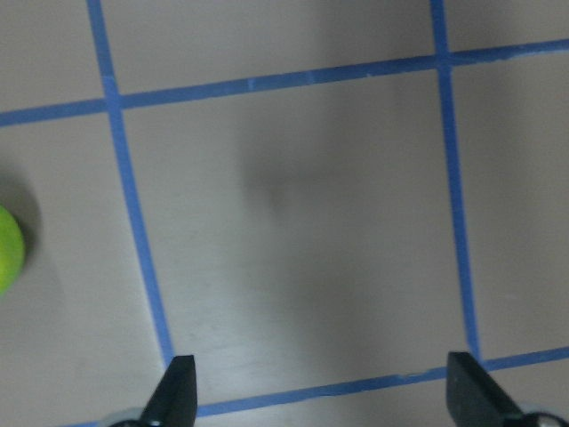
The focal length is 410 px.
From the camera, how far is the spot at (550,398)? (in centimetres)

33.9 cm

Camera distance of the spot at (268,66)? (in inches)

11.5 in

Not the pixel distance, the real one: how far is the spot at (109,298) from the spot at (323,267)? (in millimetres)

164 mm

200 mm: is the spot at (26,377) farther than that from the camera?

Yes

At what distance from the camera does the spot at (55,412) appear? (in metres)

0.324 m

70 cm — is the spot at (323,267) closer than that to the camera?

Yes

